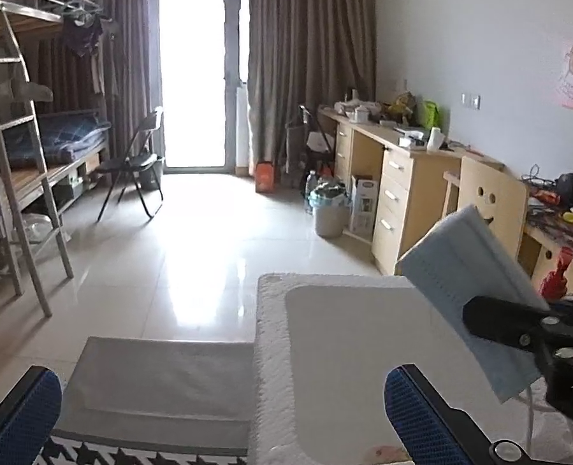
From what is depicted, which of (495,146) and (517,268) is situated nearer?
(517,268)

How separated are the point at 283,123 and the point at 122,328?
8.282ft

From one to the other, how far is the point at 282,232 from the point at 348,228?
1.501 feet

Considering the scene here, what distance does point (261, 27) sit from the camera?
3.234 m

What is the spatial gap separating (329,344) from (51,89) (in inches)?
151.79

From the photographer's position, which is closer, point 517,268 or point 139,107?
point 517,268

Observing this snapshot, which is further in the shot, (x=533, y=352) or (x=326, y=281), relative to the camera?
(x=326, y=281)

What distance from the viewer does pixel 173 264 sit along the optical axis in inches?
84.41

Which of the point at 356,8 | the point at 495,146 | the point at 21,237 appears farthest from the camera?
the point at 356,8

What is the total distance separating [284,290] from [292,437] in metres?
0.121

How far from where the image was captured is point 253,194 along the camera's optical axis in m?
3.328

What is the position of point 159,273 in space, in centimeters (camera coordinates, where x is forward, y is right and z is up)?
(204.6, -68.5, -22.2)

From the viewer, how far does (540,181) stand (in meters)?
1.396

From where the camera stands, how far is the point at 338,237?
2.663 meters

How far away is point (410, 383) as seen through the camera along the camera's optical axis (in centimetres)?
9.9

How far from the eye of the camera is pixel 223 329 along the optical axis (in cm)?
167.0

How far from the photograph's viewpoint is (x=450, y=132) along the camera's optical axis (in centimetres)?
233.1

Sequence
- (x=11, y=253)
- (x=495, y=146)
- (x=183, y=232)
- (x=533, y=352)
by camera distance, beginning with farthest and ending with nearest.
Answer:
1. (x=183, y=232)
2. (x=495, y=146)
3. (x=11, y=253)
4. (x=533, y=352)

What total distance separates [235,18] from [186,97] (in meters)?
0.912

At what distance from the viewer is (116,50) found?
303.1 cm

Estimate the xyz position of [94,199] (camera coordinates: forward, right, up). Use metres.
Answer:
(2.986, -1.589, 0.296)

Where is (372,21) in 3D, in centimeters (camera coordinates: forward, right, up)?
(332.1, 88.9, 200.0)

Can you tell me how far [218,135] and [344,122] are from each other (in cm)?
148.4
